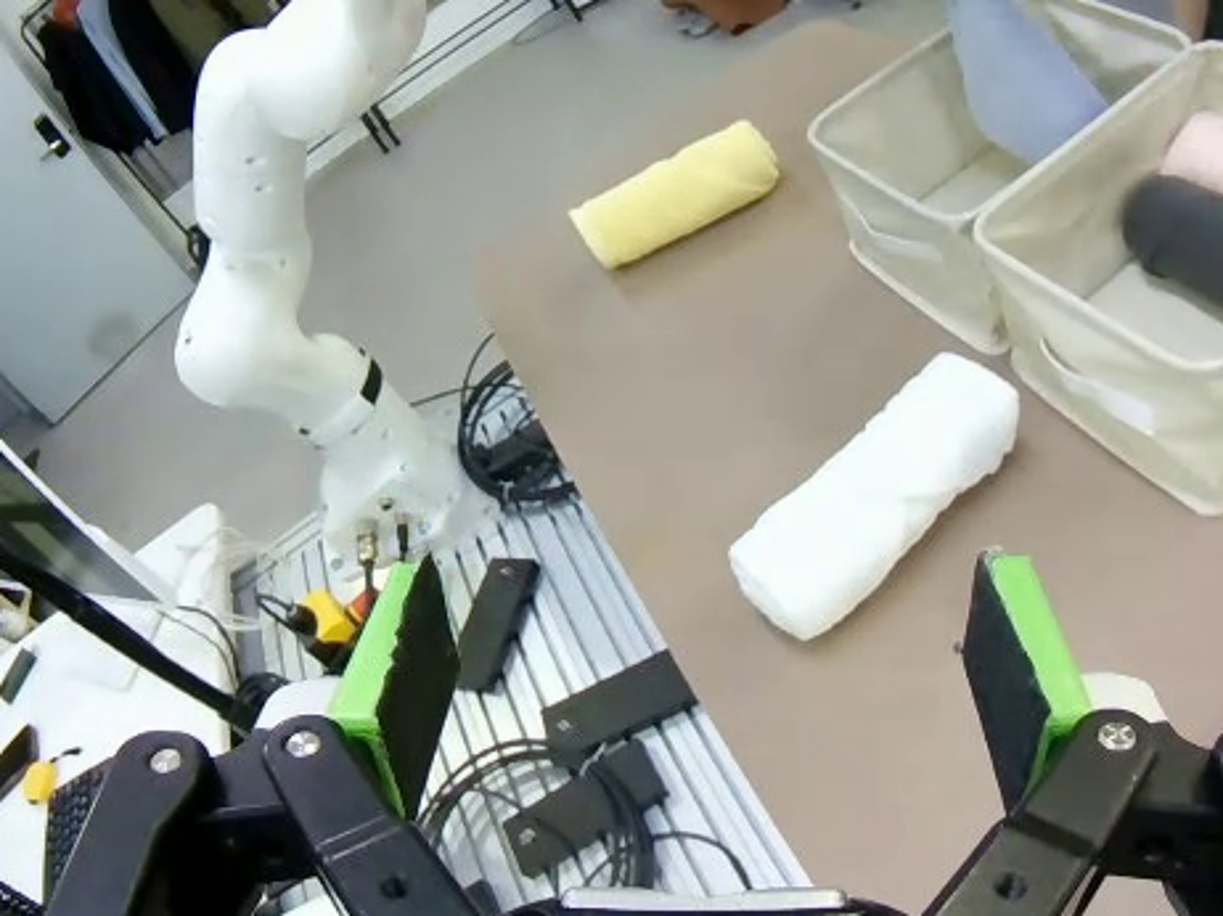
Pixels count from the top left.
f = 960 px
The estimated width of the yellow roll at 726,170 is 0.079 m.
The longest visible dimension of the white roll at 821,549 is 0.219 m.
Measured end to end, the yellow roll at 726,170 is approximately 0.214 m.
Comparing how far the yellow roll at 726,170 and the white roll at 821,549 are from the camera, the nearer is the white roll.
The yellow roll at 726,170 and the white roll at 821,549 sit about 0.480 m from each other.
